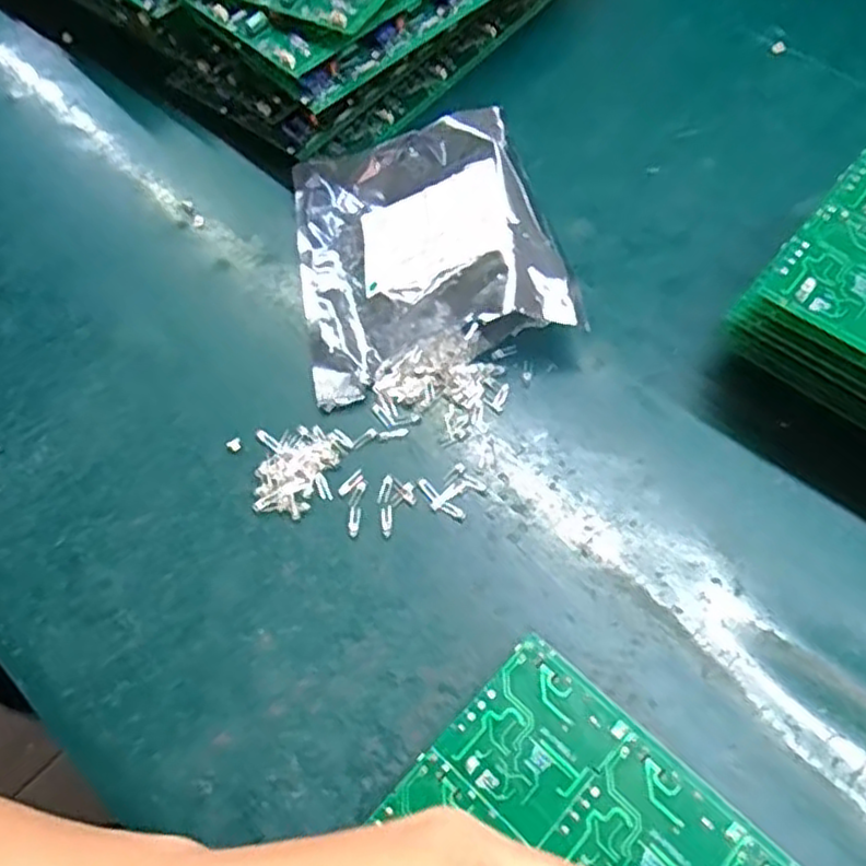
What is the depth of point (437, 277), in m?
0.34
